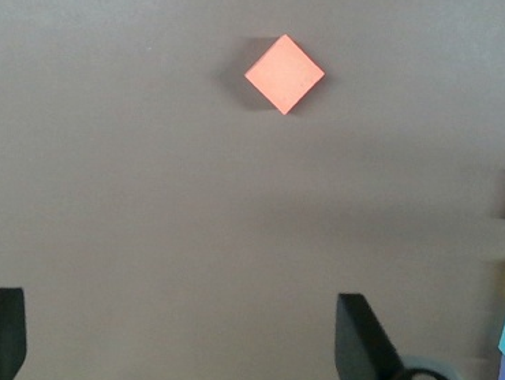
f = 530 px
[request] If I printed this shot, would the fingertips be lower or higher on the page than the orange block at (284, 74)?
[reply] lower
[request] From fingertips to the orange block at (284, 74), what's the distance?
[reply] 426 mm
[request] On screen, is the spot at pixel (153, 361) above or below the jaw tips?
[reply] below
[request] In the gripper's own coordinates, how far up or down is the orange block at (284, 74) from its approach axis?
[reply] up: 76 mm
